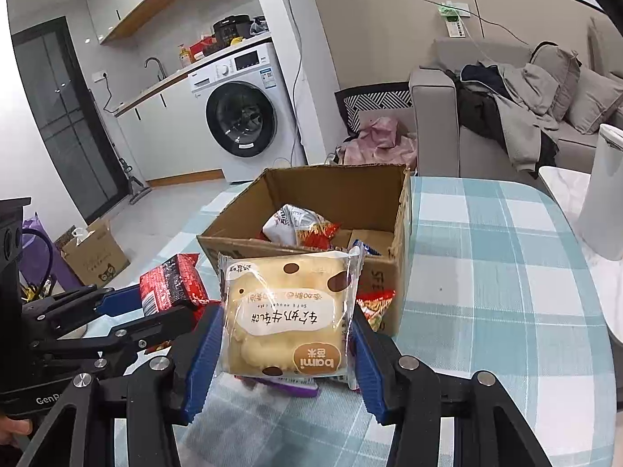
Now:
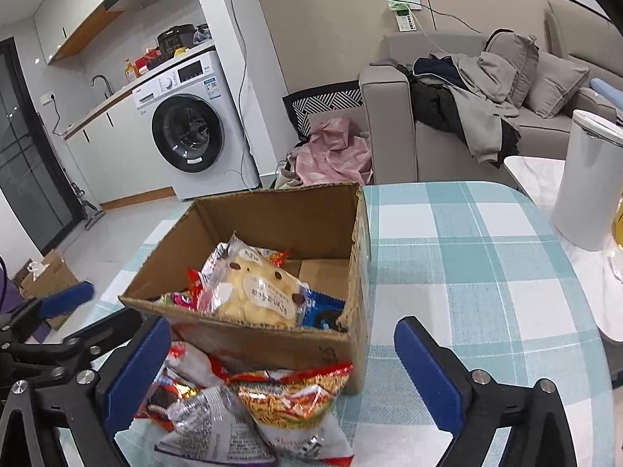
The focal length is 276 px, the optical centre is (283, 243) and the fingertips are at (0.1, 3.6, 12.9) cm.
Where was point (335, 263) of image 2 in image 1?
[381, 234]
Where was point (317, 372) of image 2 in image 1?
[366, 297]
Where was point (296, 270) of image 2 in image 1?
[347, 236]
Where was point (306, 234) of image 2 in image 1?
[357, 207]
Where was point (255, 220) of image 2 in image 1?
[315, 190]
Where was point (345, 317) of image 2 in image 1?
[394, 248]
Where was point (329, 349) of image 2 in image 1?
[379, 273]
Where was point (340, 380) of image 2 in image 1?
[385, 302]
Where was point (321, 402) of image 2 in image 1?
[369, 318]
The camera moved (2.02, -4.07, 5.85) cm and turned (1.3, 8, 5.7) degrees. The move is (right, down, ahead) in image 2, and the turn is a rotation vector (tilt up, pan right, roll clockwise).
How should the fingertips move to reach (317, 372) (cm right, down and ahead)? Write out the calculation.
Match in image 1: (366, 297)
Lens distortion: too large to triangulate
Depth by eye ≈ 16.6 cm
Right of the camera ≈ 2.2 cm
Down from the camera ≈ 8.5 cm
Offset = (right, down, depth) − fingertips = (2.2, 8.5, 16.6) − (0.1, 3.6, 12.9) = (2.1, 4.9, 3.7) cm
Would the fingertips close on that exact spot? no
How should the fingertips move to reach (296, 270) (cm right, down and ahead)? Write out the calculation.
Match in image 1: (347, 236)
Lens distortion: small
With the camera's turn undone = (347, 236) rotated by (-1.3, -8, -5.7) degrees = (307, 238)
Shift in y = 238 − 270 = -32 px
Pixels from centre = 238 − 243 = -5 px
Depth = (focal length × move down − pixels from centre × move ahead) ÷ shift = (276 × (-4.07) − (-5) × 5.85) ÷ (-32) = (-1123.32 − (-29.25)) ÷ (-32) = -1094.07 ÷ (-32) = 34.2 cm
Right of the camera = (x − centre x) × depth ÷ focal length = (296 − 283) × 34.2 ÷ 276 = 1.6 cm
Down from the camera = (y − centre y) × depth ÷ focal length = (270 − 243) × 34.2 ÷ 276 = 3.3 cm
Offset = (right, down, depth) − fingertips = (1.6, 3.3, 34.2) − (0.1, 3.6, 12.9) = (1.5, -0.3, 21.3) cm
Would the fingertips close on that exact spot? no
